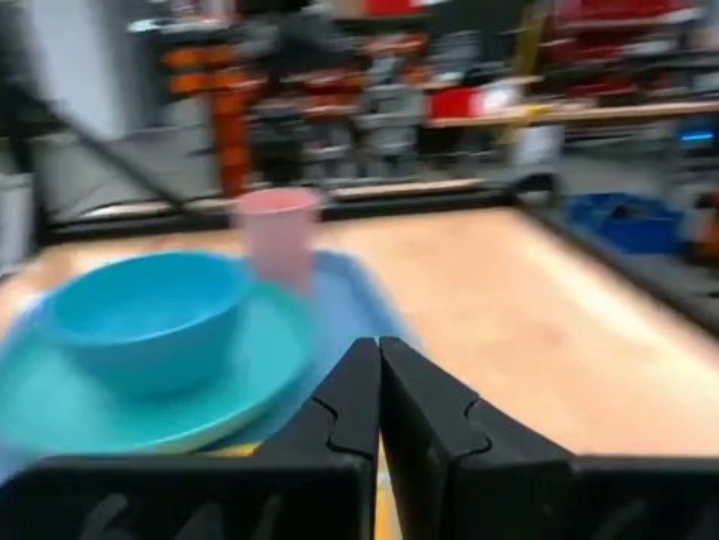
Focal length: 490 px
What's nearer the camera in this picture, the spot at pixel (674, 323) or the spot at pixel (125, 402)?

The spot at pixel (125, 402)

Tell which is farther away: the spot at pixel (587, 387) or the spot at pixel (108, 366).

The spot at pixel (587, 387)

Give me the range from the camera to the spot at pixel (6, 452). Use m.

Approx. 0.297 m

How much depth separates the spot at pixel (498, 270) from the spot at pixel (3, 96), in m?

Approx. 0.082 m

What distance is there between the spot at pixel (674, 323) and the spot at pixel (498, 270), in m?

Approx. 0.164 m

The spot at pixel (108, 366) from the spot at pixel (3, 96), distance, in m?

Approx. 0.531 m

